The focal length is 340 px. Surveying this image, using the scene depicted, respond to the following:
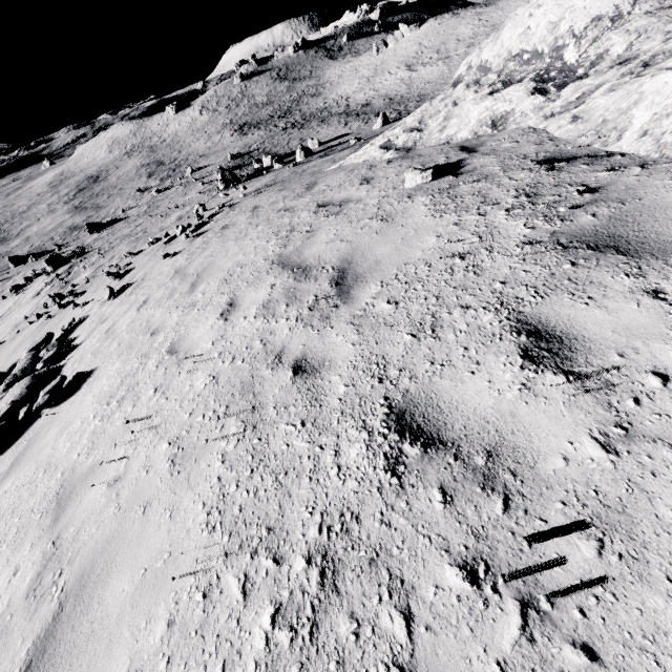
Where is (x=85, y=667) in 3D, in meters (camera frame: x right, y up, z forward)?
(-1.60, -2.11, 2.14)

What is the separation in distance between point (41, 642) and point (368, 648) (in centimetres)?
262

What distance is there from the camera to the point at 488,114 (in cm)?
654

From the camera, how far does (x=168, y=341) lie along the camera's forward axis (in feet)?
17.9

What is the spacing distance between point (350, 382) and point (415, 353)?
599mm

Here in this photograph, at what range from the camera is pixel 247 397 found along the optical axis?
335cm

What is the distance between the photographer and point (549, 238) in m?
3.05

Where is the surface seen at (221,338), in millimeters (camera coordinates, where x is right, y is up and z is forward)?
(-1549, -35, 4527)

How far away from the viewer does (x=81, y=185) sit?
79.2 metres

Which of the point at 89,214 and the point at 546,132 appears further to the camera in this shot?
the point at 89,214

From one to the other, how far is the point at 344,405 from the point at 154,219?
34.0 metres

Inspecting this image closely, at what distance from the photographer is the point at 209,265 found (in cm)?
741

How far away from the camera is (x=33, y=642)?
253cm

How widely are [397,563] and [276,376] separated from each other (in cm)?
202

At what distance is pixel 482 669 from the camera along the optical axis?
1373 millimetres

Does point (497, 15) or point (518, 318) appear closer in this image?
point (518, 318)

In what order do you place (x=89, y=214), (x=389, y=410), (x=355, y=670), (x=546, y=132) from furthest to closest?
1. (x=89, y=214)
2. (x=546, y=132)
3. (x=389, y=410)
4. (x=355, y=670)

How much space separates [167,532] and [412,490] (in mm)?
1936

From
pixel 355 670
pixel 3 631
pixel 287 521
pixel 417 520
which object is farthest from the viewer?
pixel 3 631

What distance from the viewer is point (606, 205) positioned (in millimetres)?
3066

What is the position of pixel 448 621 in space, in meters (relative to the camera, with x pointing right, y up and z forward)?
(0.51, -1.29, 1.52)

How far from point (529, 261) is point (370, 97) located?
64595 mm

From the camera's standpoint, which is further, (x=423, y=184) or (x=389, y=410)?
(x=423, y=184)
